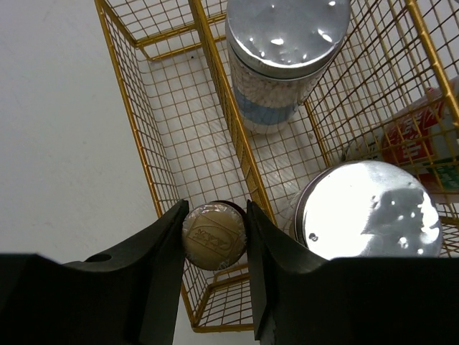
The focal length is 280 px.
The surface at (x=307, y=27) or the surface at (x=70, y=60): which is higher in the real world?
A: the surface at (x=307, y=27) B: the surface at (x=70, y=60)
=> A
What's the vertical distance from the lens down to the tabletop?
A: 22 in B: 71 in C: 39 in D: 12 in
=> D
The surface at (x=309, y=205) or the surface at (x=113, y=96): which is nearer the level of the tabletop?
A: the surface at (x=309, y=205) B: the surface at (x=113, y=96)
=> B
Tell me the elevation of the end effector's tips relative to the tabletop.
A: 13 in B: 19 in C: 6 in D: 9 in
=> C
